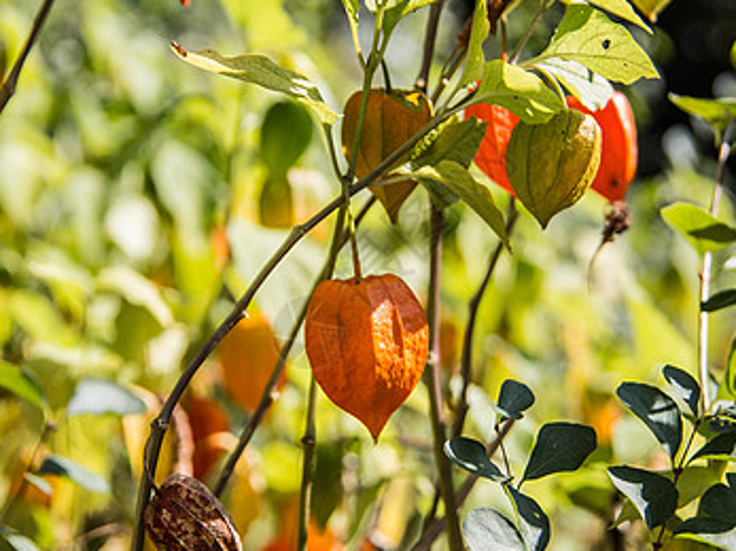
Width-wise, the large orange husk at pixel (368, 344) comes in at 41 millimetres.
